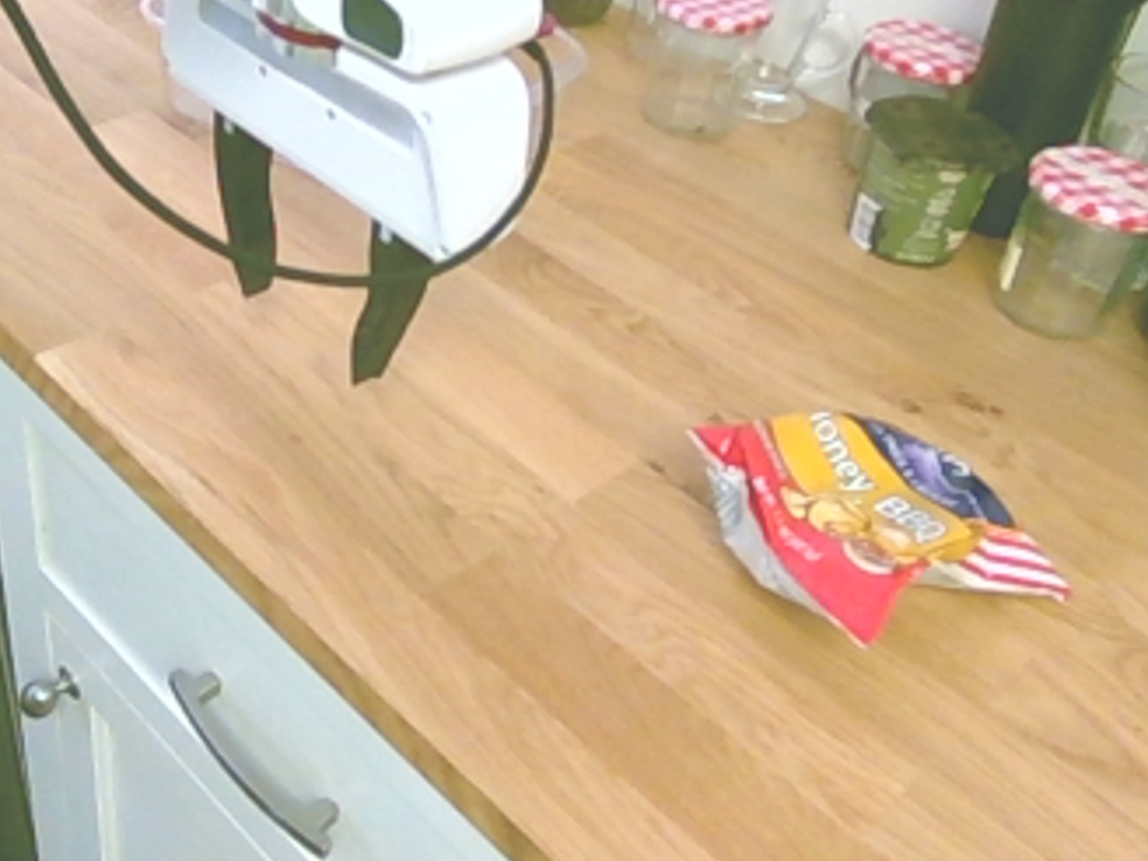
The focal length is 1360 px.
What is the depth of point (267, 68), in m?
0.575
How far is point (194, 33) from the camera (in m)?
0.606
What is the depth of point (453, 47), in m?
0.485
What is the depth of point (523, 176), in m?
0.534
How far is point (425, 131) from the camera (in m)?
0.513
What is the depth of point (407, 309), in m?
0.603
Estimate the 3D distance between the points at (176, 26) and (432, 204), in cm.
17.0
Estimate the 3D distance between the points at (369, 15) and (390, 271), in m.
0.118
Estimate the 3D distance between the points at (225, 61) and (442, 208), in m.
0.141
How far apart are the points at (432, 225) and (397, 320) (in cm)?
8.1
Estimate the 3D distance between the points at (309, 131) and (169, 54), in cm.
10.1
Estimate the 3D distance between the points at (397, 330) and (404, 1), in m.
0.169
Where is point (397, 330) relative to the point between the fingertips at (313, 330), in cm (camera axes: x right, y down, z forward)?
4.1, 0.1, -4.4
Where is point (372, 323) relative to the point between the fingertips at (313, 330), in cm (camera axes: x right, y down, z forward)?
3.1, -0.2, -5.7
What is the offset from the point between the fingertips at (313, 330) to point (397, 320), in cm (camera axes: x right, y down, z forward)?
4.1, -0.3, -5.0
